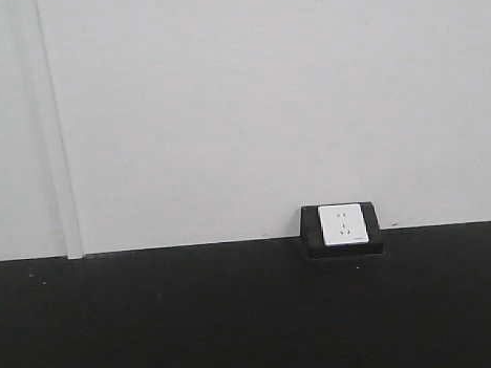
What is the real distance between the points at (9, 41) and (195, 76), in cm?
29.4
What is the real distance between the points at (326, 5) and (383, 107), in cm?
21.4
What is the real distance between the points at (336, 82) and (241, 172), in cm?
24.2
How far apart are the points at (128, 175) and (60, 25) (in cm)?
27.2
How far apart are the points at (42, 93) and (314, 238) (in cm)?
53.8
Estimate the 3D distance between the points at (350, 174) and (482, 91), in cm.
29.8
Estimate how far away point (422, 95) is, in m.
0.971
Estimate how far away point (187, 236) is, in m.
1.015
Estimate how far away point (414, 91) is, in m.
0.967
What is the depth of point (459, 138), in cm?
102.6
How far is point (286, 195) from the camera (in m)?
1.015
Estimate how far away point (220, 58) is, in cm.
88.4
